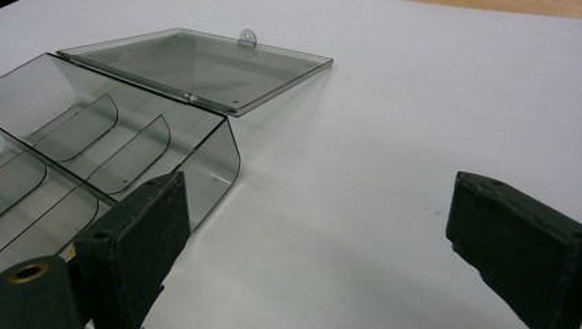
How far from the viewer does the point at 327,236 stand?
0.153 metres

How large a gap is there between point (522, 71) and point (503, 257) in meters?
0.205

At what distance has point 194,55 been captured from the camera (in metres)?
0.283

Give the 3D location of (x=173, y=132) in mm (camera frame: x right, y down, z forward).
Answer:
(-78, -21, 199)

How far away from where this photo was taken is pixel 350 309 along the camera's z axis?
0.426 ft

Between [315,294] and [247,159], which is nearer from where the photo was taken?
[315,294]

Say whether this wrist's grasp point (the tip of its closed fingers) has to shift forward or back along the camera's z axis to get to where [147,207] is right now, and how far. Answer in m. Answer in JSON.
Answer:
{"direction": "back", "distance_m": 0.042}

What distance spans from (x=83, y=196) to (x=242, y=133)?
0.352 ft

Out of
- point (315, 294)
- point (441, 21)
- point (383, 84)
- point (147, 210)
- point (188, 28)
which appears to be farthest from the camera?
point (188, 28)

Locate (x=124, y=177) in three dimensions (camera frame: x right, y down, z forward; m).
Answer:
(-0.102, 0.008, 0.182)

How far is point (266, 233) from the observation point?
0.517ft

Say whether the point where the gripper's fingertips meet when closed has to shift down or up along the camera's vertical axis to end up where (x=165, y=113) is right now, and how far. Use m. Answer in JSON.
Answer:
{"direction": "up", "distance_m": 0.038}

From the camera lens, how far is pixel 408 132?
0.628 feet

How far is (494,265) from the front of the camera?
76 millimetres

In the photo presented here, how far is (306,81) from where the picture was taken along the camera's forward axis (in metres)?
0.239

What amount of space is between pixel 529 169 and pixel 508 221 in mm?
122

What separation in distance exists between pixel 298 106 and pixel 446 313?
15.5cm

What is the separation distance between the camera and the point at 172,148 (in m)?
0.203

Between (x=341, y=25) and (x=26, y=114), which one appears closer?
(x=26, y=114)

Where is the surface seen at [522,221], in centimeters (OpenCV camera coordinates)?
(5.3, 1.3, 6.8)

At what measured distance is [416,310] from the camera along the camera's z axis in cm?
12.6

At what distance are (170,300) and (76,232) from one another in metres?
0.076

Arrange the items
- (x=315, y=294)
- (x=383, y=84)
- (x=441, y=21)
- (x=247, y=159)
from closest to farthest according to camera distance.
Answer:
(x=315, y=294), (x=247, y=159), (x=383, y=84), (x=441, y=21)

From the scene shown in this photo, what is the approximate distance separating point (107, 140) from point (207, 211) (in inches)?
4.37

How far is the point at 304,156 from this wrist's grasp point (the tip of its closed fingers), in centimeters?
7.7

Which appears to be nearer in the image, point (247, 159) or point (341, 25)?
point (247, 159)

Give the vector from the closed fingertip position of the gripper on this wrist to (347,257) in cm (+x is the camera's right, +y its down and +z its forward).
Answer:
(1.9, 3.9, 3.2)
